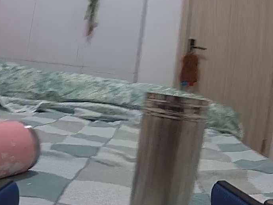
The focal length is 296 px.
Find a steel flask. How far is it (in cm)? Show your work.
Location: (165, 170)
Opposite edges: (135, 163), (197, 173)
Apparent span = sqrt((197 - 135)**2 + (173 - 163)**2) = 63 px
Real span ~ 5.9 cm
Distance from the camera = focal length * real span / apparent span = 296 * 5.9 / 63 = 27.7 cm
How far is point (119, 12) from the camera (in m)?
2.308
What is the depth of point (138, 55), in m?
2.328
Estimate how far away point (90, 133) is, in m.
0.855
